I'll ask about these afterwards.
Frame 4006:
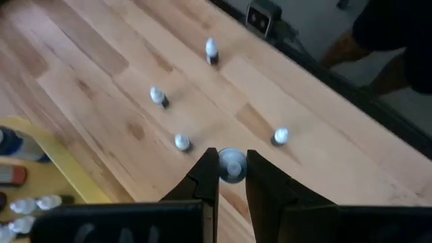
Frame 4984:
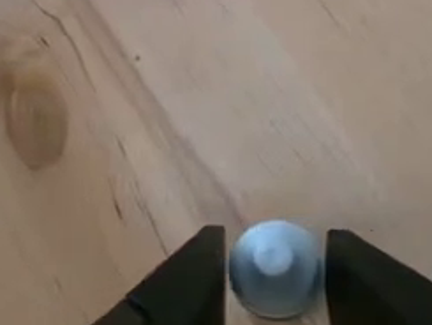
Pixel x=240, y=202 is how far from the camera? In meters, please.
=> The camera is 0.140 m from pixel x=240, y=202.
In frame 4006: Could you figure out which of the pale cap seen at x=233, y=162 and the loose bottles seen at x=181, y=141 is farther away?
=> The loose bottles is farther.
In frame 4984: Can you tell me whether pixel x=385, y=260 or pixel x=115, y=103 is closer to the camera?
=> Pixel x=385, y=260 is nearer.
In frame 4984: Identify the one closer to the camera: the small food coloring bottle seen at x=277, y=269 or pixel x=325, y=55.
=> the small food coloring bottle seen at x=277, y=269
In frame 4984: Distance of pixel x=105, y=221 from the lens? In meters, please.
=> Maybe 0.143 m.
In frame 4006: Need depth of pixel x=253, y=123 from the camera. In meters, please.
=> About 0.321 m from the camera.
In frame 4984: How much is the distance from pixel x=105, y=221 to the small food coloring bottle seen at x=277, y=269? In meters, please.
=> That's roughly 0.060 m.
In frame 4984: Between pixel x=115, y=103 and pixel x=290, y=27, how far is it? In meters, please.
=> Looks like 0.051 m.
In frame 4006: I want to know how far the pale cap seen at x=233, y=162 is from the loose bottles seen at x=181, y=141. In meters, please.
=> 0.187 m
